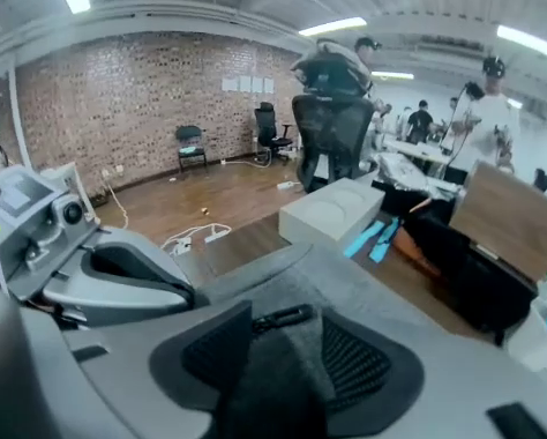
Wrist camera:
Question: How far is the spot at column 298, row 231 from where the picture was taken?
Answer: 0.30 meters.

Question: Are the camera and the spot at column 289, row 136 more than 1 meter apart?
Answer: Yep.

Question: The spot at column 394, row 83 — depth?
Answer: 3.00 meters.

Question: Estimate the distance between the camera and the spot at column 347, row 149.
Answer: 0.97 meters.

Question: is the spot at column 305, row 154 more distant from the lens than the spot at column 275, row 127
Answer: Nope.

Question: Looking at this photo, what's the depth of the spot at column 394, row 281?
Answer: 0.25 meters.

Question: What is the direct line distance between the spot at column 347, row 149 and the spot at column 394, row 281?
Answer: 0.93 meters.

